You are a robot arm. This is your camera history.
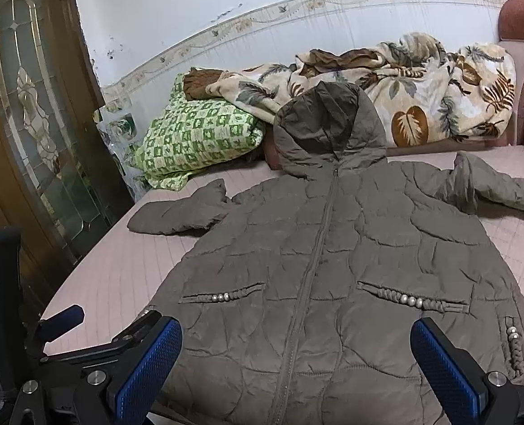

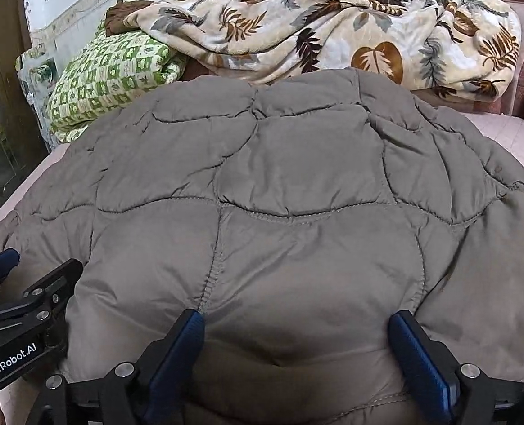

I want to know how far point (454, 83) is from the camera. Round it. about 17in
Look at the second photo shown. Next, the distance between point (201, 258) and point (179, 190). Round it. about 2in
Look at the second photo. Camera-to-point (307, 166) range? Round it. about 5in
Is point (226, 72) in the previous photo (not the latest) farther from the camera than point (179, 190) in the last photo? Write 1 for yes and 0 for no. 1
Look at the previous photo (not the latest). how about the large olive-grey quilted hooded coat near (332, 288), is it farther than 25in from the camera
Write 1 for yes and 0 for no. 0
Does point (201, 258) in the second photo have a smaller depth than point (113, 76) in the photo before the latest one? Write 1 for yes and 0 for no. 1
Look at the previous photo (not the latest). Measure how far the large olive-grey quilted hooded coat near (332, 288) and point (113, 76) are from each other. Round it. about 58in
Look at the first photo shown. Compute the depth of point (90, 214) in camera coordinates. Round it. about 46in
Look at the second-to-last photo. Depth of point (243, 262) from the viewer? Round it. about 17in
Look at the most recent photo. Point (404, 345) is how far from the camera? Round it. about 3in
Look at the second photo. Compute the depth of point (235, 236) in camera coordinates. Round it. about 4in
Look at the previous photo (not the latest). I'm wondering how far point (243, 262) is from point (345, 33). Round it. about 38in
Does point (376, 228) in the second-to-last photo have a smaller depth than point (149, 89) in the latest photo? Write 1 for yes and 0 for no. 1
